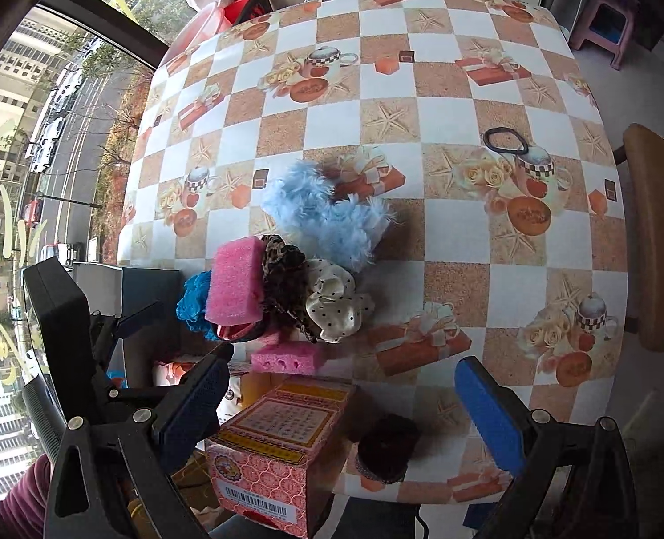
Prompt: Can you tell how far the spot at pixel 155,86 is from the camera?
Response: 40.3 centimetres

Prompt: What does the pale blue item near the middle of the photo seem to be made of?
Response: It seems to be made of a soft, fluffy fabric or fibre.

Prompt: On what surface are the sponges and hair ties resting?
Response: They are resting on a table with a checked, decorated covering, beside a window.

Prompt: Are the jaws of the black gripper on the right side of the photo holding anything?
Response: No, the gripper on the right does not appear to be holding anything.

